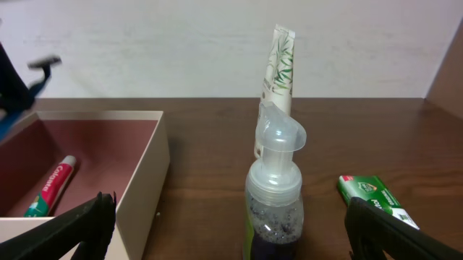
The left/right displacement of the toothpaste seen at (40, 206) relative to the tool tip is twenty-three centimetres left.
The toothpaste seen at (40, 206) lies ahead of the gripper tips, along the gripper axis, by fifteen centimetres.
